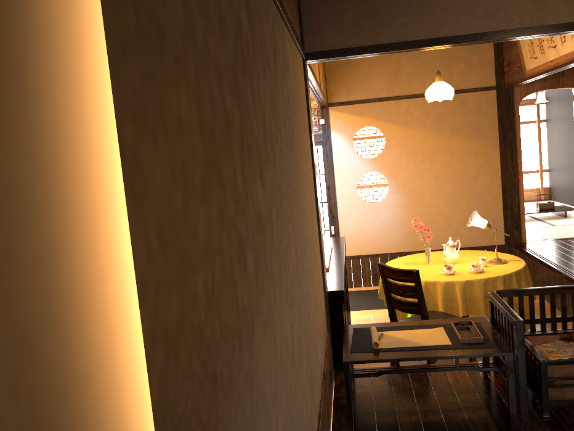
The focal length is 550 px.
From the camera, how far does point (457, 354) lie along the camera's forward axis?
112 inches

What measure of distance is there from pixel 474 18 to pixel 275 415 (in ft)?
9.00

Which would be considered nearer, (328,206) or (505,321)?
(505,321)

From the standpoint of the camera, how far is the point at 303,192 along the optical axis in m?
2.55

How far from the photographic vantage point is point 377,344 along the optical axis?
306 centimetres

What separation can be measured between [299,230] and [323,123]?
16.8ft

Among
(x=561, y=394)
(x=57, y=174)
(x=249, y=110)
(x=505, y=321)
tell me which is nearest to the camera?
(x=57, y=174)

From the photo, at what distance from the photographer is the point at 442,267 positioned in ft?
16.8

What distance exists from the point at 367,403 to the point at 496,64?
5.26m

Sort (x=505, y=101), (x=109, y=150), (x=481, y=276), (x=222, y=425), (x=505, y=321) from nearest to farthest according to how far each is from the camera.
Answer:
(x=109, y=150)
(x=222, y=425)
(x=505, y=321)
(x=481, y=276)
(x=505, y=101)

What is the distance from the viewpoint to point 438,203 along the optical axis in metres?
7.15

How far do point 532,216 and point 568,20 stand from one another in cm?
662

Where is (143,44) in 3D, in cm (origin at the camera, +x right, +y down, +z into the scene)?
(-17, -20, 63)

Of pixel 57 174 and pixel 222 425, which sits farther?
pixel 222 425

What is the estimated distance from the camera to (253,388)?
1077mm

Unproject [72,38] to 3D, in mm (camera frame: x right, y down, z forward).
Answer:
(-234, -192, 594)

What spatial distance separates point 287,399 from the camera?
59.9 inches

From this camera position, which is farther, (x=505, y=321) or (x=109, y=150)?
(x=505, y=321)

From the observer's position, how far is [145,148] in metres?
0.61

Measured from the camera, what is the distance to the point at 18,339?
17.9 inches

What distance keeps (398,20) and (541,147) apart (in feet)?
29.0

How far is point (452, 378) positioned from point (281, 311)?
218cm

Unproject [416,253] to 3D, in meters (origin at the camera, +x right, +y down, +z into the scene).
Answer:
(1.72, 0.50, 7.26)
